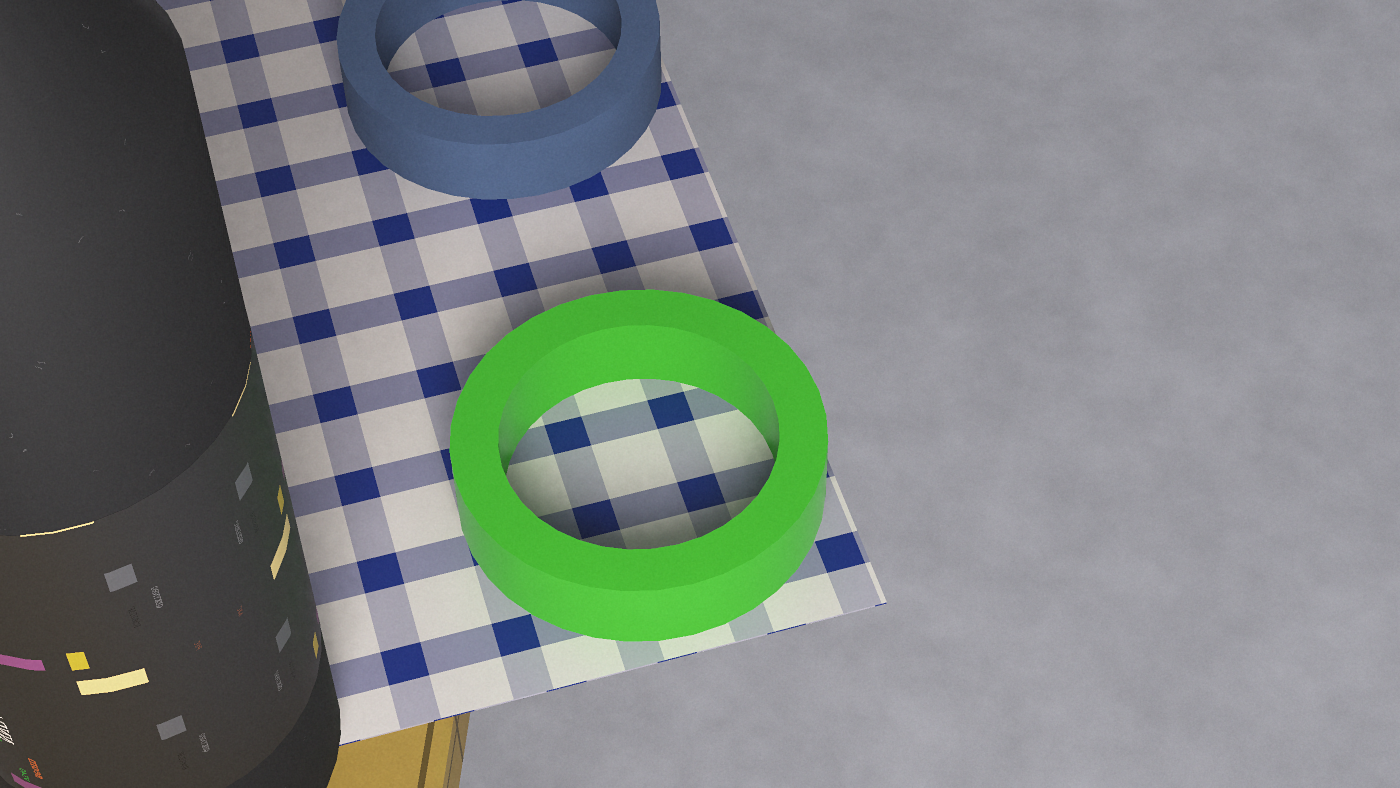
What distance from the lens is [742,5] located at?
2147 millimetres

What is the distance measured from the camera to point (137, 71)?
461 mm

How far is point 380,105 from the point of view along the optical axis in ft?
2.504

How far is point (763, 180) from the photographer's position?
79.61 inches

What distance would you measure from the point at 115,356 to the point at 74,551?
5.5 cm

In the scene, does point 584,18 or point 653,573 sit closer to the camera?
point 653,573

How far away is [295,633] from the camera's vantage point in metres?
0.596

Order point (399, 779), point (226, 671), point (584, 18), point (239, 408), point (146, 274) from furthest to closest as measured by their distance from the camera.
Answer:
point (584, 18) > point (399, 779) > point (226, 671) > point (239, 408) > point (146, 274)

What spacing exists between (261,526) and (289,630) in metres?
0.043

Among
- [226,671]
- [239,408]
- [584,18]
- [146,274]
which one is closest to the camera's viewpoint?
[146,274]

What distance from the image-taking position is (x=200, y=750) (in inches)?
23.04

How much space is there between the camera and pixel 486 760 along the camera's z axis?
1.699m

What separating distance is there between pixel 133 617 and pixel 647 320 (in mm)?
213

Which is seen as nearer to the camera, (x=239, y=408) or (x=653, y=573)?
(x=239, y=408)

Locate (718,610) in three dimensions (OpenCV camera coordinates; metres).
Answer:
(0.005, 0.057, 0.670)

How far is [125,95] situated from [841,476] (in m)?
1.404

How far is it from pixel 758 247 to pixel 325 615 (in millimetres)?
1319

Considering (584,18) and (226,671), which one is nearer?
(226,671)

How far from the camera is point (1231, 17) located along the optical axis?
2.131 metres

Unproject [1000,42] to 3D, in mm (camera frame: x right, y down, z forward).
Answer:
(250, -292, 2116)

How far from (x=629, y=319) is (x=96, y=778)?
20.5 centimetres

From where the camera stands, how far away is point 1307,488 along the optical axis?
1.830m

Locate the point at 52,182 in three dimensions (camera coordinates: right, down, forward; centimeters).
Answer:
(-11.4, -3.7, 44.7)
